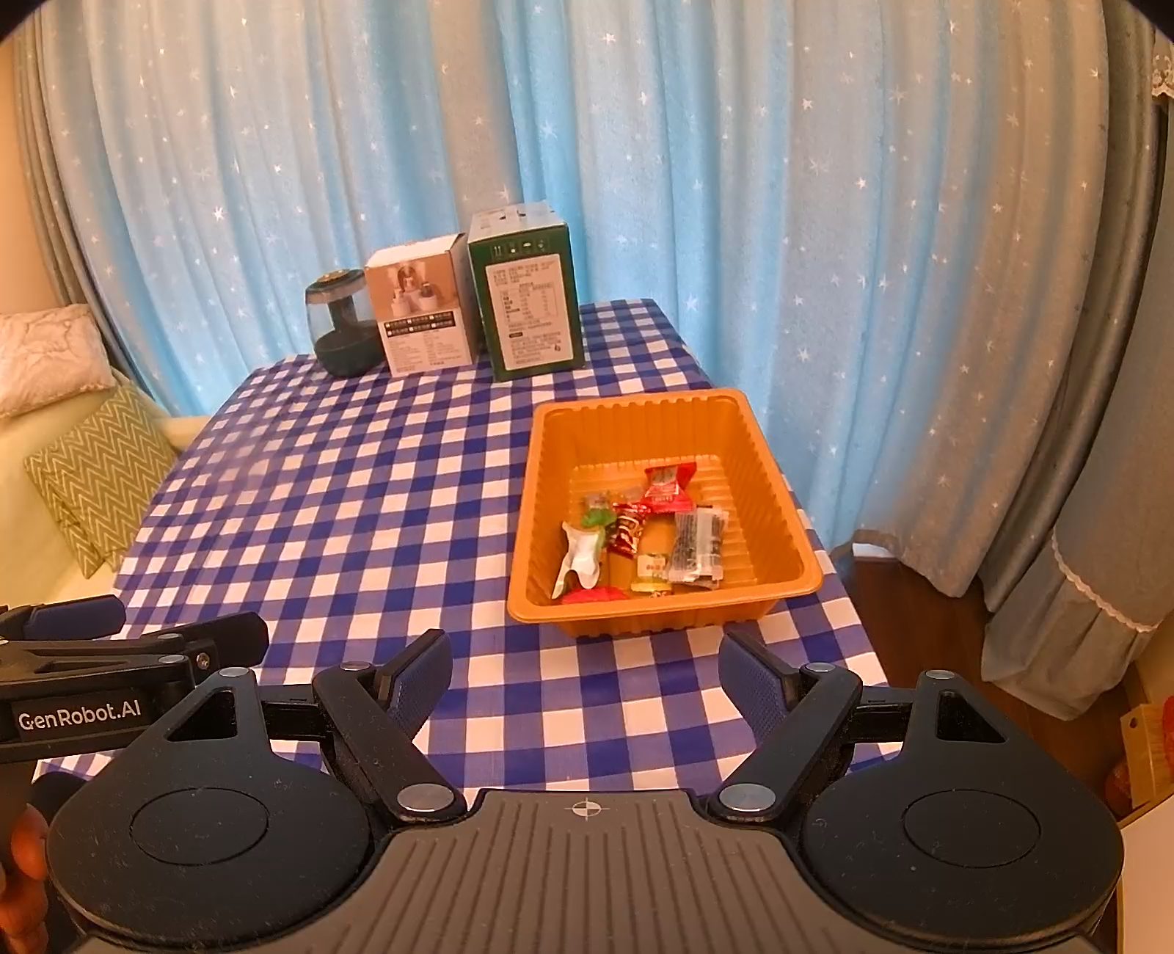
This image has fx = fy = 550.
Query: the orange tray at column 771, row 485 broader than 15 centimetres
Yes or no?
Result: Yes
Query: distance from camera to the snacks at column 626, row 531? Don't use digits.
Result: Forty-seven centimetres
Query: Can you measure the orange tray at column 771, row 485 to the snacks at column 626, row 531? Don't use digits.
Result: Thirteen centimetres
